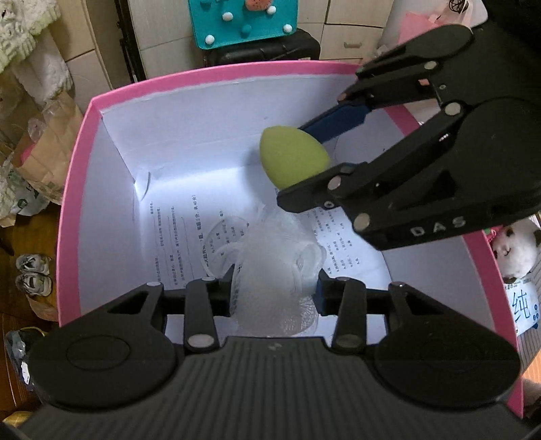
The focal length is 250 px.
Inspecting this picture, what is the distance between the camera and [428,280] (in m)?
0.148

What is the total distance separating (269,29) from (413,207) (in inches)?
28.32

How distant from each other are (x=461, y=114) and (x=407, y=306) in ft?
0.247

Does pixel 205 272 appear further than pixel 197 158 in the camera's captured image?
No

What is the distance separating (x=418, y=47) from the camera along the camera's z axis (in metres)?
0.109

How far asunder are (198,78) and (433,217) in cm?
15.0

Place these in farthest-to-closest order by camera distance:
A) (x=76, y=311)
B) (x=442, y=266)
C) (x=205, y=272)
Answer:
(x=205, y=272) → (x=442, y=266) → (x=76, y=311)

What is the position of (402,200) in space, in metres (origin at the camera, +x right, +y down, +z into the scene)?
(0.045, -0.003, 0.079)

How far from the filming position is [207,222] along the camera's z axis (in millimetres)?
205

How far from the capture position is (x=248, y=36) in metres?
0.584

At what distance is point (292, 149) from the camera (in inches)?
5.78

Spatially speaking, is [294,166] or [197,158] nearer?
[294,166]

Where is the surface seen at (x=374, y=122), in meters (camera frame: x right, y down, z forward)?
(0.078, -0.066, 0.175)

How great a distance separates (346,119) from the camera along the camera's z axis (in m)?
0.148

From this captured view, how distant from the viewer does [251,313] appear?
0.105 metres

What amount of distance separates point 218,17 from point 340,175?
0.634m

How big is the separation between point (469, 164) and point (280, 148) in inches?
4.23

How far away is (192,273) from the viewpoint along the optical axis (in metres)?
0.183

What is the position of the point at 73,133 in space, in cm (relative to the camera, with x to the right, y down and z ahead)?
(-68.0, -25.6, 63.3)

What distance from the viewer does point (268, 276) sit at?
0.378 feet

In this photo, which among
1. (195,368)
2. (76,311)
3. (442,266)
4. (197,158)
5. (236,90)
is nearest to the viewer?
(195,368)

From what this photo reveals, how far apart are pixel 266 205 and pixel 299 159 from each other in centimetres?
8.1

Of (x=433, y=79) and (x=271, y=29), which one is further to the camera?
(x=271, y=29)
